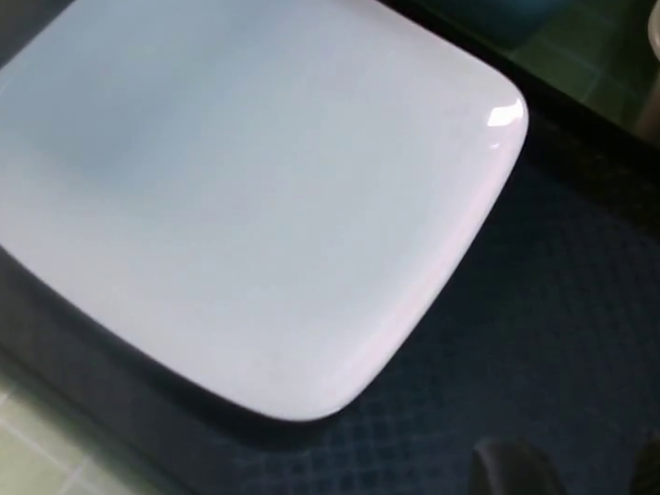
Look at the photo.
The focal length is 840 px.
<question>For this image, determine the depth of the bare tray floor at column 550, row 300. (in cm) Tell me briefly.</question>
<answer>About 43.5 centimeters from the camera.</answer>
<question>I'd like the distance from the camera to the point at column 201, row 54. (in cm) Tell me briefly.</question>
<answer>Maybe 46.0 centimeters.</answer>
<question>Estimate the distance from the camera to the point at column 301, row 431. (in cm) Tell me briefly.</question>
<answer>Around 38.0 centimeters.</answer>
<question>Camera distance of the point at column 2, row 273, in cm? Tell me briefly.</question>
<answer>About 38.6 centimeters.</answer>
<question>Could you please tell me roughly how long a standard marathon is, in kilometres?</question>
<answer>About 42.2 kilometres.</answer>
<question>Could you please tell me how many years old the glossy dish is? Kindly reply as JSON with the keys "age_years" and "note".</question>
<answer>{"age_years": null, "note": "The photo does not show how old the dish is, so I can't tell."}</answer>
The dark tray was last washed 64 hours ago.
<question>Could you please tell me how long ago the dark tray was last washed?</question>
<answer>64 hours ago.</answer>
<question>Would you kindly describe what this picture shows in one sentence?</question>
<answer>A glossy white dish with rounded corners sits on a dark, textured tray, with green tiles visible around it and dark gripper tips at the bottom edge.</answer>
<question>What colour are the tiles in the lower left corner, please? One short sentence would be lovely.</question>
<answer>The tiles are pale green.</answer>
